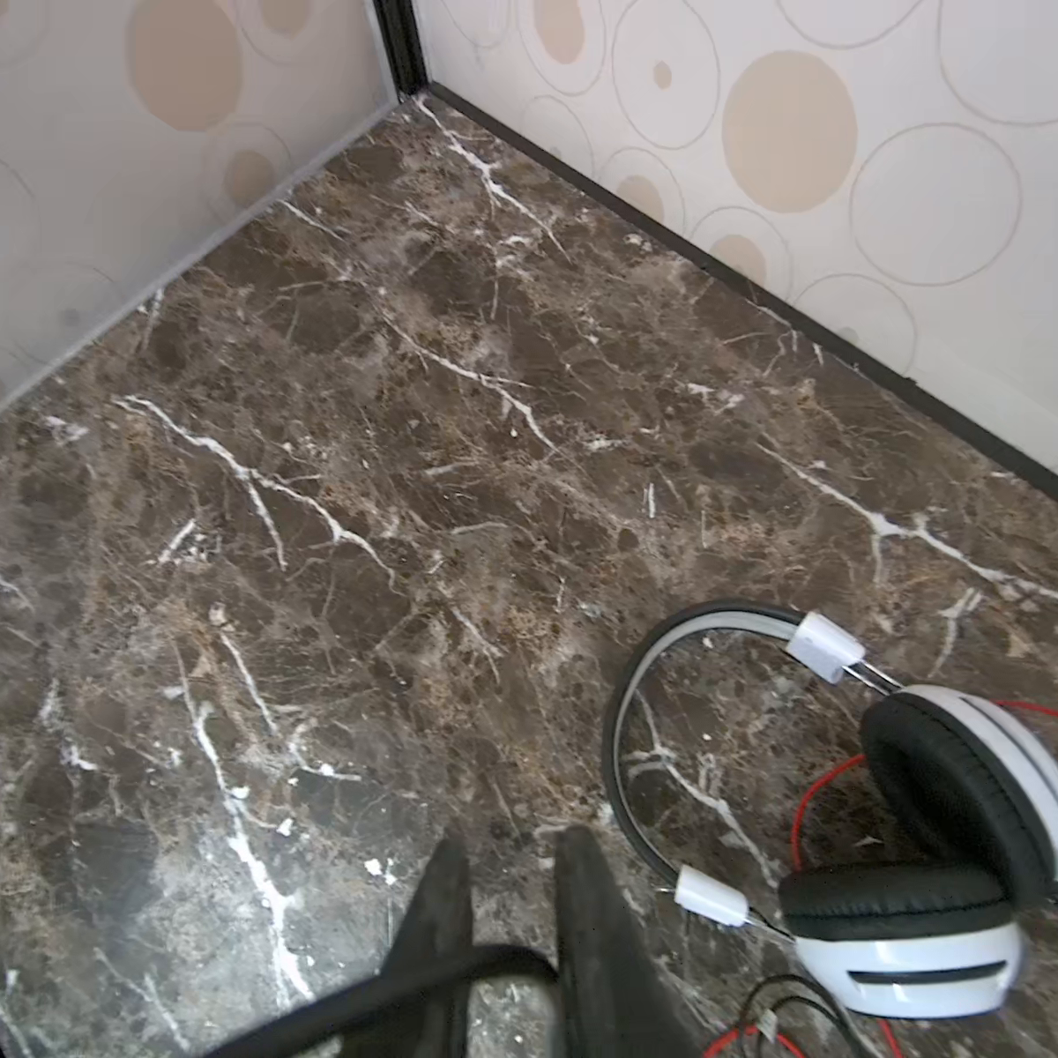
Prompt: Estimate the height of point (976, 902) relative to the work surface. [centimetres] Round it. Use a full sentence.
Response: Point (976, 902) is 9 cm above the work surface.

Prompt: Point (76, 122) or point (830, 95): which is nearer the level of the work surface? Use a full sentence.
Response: Of point (76, 122) and point (830, 95), point (76, 122) is lower.

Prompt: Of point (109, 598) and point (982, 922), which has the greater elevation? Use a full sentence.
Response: Of point (109, 598) and point (982, 922), point (982, 922) is higher.

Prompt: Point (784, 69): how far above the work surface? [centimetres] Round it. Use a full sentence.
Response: Measured up from the work surface, point (784, 69) is at 13 cm.

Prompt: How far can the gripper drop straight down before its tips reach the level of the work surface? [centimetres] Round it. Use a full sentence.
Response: To bring its tips level with the work surface, the hand must descend 30 cm.

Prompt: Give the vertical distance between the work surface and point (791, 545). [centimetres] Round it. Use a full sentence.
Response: Relative to the work surface, the height of point (791, 545) is 0 cm.

